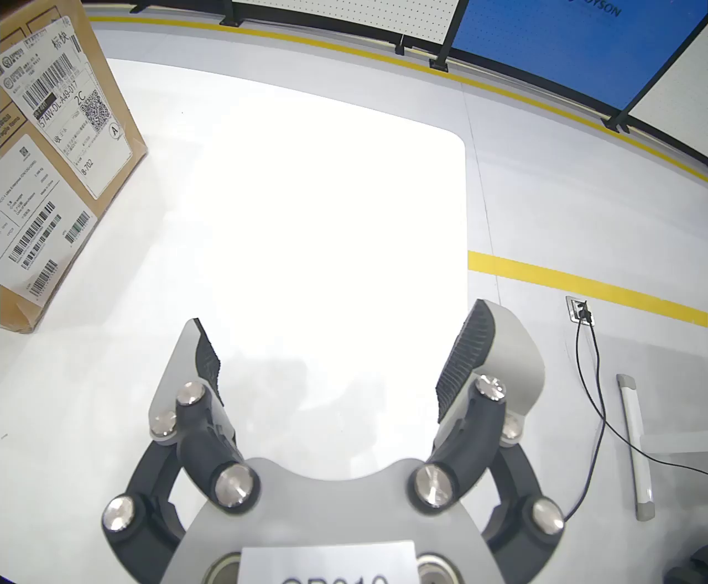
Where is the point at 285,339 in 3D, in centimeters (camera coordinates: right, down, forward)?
(-5.5, 4.2, 23.2)

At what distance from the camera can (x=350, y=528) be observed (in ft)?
0.17

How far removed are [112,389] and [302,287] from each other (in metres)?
0.17

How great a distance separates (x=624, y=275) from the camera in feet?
4.00

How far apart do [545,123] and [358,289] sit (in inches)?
86.46

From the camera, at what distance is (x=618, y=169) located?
62.76 inches

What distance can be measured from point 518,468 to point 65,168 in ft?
1.14

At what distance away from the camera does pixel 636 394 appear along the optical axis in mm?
914

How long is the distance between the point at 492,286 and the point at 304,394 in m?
1.04

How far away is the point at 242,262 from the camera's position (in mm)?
259

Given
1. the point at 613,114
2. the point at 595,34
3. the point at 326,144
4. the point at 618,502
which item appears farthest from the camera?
the point at 613,114

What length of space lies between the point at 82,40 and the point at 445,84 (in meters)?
2.06

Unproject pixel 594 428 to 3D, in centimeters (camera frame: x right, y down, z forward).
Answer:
(81.9, 45.2, 84.5)

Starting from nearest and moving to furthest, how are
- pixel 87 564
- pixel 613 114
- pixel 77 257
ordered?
pixel 87 564 < pixel 77 257 < pixel 613 114

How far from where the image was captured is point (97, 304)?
8.77 inches

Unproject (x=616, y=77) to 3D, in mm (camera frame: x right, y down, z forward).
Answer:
(1888, -1519, 1645)

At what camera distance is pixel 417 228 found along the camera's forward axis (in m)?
0.31

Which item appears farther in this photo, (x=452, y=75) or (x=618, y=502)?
(x=452, y=75)

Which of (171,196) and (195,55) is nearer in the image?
(171,196)

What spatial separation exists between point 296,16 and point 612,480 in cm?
290.9

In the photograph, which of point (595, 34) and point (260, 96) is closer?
point (260, 96)

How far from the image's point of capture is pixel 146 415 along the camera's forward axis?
19.4 cm

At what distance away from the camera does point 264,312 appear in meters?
0.24
